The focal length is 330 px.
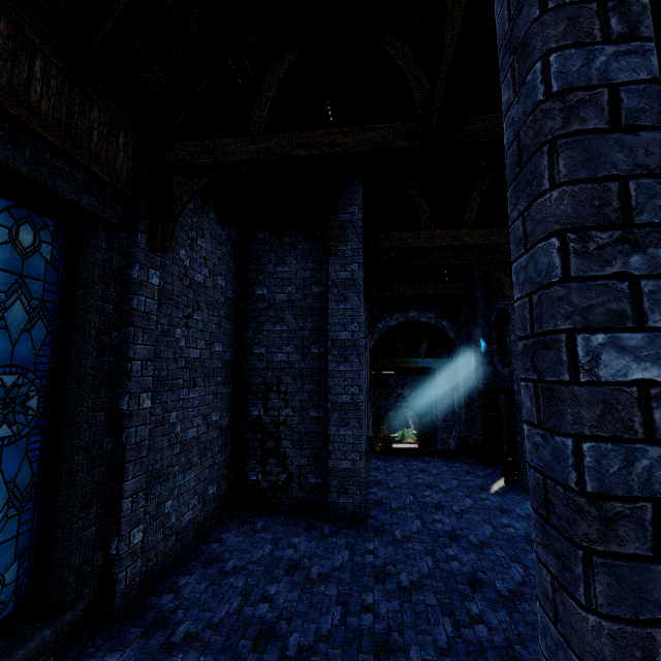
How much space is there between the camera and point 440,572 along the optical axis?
5.61 m

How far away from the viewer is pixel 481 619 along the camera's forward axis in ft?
15.0

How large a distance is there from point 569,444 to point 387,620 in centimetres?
482

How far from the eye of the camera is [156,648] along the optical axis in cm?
408

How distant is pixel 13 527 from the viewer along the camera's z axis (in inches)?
145

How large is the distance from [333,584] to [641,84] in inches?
258

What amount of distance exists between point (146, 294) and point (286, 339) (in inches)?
150

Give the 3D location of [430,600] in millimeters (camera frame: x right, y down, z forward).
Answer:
(1489, 4035, 4938)

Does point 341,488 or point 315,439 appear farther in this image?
point 315,439

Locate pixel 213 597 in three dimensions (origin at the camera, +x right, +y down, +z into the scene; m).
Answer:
(-1.77, 4.03, 4.99)

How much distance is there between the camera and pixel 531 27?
1521 millimetres

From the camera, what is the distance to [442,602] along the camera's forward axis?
489 cm

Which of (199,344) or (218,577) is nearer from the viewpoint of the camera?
(218,577)

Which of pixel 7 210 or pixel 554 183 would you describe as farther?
pixel 7 210

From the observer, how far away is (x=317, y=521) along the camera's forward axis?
751cm

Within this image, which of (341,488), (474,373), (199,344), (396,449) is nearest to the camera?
(199,344)

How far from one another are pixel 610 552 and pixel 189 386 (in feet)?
21.1

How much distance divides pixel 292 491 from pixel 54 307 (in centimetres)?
620

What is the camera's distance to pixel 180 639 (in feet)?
13.8

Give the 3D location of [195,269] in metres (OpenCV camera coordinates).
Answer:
(-2.72, -1.24, 6.68)

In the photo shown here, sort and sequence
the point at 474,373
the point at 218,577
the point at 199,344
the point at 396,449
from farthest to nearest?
the point at 474,373 > the point at 396,449 > the point at 199,344 > the point at 218,577

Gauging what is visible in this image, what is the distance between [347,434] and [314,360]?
6.31 feet

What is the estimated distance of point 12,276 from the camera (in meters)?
3.70
